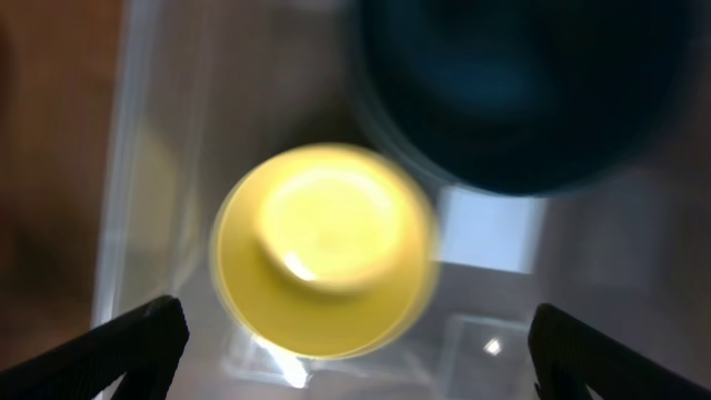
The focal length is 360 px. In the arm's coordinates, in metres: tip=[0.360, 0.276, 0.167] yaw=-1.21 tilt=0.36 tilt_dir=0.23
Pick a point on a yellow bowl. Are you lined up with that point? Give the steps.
Yellow bowl: at (322, 246)
Going straight down, the gripper lands at: (342, 235)
Error right in the picture: about -0.014 m
Error up in the picture: about -0.008 m
Picture right, in the arm's axes = (cos(yaw), sin(yaw)) = (cos(-1.21), sin(-1.21)) = (0.353, -0.936)
Picture up, in the arm's axes = (-sin(yaw), cos(yaw)) = (0.936, 0.353)
Move = error right * picture right + error up * picture up = -0.014 * (0.353, -0.936) + (-0.008) * (0.936, 0.353) = (-0.012, 0.010) m
New position = tip + move = (0.360, 0.276) + (-0.012, 0.010) = (0.348, 0.286) m
Distance to move = sqrt((-0.012)^2 + 0.010^2) = 0.016 m
Lined up (within 0.02 m)? 0.016 < 0.02, so yes
